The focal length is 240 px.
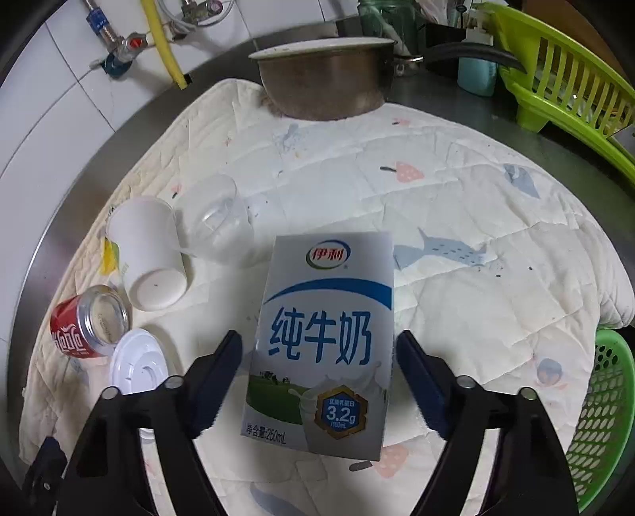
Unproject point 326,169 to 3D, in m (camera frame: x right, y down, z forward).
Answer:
(0.009, -0.092, 0.211)

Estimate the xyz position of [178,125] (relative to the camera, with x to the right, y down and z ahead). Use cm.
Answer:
(-19.4, -20.3, 25.8)

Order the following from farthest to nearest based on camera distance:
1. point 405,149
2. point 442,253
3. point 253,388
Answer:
point 405,149 → point 442,253 → point 253,388

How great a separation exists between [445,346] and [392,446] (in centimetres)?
6.6

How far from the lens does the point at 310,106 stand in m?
0.24

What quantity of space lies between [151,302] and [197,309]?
1.66 inches

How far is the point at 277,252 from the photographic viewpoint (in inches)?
5.02

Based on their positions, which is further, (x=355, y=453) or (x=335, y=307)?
(x=335, y=307)

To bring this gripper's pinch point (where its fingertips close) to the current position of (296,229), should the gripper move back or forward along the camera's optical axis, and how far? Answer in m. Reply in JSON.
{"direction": "forward", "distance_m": 0.057}

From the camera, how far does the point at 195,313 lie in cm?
17.3

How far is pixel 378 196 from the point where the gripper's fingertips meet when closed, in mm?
119

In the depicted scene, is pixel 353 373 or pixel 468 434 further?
pixel 353 373

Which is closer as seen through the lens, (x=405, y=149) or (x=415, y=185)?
(x=415, y=185)

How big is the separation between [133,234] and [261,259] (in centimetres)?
10.9

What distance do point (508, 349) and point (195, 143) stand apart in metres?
0.41

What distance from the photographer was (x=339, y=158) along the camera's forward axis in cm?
21.4

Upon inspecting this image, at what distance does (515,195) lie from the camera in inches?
6.07

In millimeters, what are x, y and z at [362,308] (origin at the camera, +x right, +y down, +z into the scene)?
(20, 17, 104)

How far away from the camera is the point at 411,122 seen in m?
0.22

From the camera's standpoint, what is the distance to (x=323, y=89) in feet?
0.70

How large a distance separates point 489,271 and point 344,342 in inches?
4.54

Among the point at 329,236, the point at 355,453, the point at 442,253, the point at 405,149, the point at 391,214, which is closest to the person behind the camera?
the point at 355,453

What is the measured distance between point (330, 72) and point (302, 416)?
28.9 cm

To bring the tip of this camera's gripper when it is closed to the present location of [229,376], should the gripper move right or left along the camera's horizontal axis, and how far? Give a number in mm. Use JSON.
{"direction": "left", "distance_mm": 39}

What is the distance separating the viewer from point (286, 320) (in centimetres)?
11.0

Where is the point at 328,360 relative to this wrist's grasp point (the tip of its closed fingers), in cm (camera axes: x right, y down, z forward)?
(0.4, 0.1, -3.2)

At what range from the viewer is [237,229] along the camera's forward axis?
0.661ft
